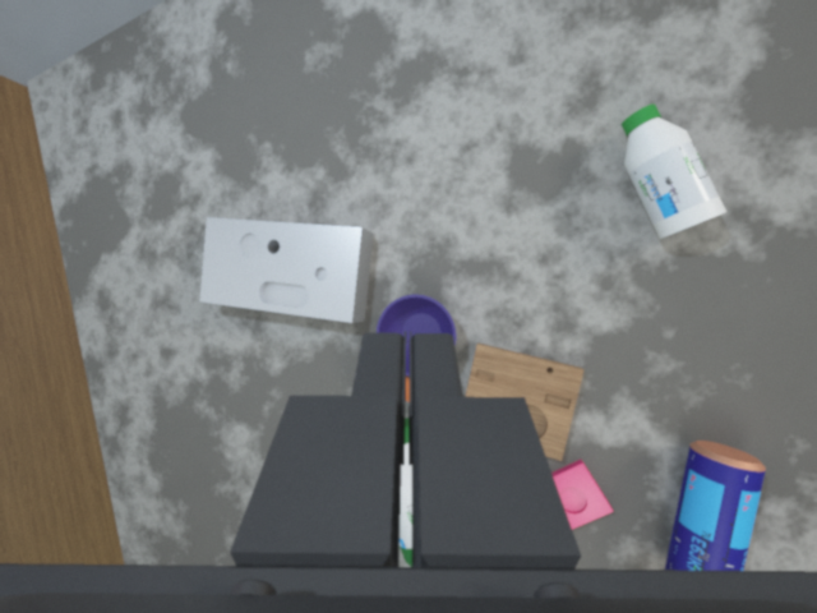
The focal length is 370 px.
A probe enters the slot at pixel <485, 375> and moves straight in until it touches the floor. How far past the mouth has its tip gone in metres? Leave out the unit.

0.004

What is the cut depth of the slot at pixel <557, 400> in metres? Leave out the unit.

0.006

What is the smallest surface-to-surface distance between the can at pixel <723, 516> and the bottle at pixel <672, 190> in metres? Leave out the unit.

0.195

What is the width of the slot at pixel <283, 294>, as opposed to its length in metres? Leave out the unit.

0.028

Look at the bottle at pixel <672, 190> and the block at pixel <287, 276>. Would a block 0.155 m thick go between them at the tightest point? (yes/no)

Yes

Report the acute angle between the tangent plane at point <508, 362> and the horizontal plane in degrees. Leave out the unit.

0

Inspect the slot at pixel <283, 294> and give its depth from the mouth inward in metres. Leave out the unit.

0.008

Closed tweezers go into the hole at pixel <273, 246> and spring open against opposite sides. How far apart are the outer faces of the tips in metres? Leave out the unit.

0.017

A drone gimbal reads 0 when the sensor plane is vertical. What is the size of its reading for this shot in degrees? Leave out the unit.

75

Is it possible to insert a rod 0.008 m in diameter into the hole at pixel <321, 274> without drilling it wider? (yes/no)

Yes

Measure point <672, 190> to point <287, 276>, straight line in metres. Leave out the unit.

0.397

